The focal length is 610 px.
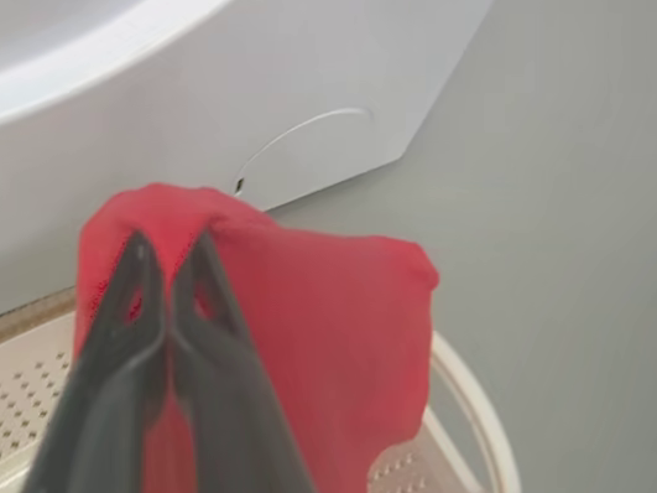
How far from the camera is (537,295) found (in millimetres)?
523

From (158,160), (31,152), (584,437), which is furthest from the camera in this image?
(584,437)

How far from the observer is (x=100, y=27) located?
25.0 centimetres

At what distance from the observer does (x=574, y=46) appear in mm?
658

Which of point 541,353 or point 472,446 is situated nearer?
point 472,446

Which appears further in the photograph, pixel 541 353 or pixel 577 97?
pixel 577 97

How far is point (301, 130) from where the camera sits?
0.390 m

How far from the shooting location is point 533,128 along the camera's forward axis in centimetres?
60.1

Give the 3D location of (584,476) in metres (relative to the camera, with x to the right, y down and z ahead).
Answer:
(0.167, 0.153, 0.466)

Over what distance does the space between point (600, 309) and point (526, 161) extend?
0.137 metres

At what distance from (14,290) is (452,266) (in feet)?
1.097

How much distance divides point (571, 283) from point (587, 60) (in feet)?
0.818

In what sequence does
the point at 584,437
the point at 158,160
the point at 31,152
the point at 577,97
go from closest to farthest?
the point at 31,152 < the point at 158,160 < the point at 584,437 < the point at 577,97

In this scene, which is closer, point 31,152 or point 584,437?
point 31,152

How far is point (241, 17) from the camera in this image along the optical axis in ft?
0.889

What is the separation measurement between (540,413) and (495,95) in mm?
290

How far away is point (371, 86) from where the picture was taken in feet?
1.271

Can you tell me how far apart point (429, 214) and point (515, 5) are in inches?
11.11

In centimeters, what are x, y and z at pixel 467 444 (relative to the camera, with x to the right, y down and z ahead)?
(6.9, 10.3, 35.2)

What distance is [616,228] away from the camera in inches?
22.21

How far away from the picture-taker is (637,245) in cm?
55.9

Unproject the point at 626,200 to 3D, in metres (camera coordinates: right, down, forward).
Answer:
(0.244, -0.041, 0.579)

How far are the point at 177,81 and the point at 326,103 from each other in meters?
0.117
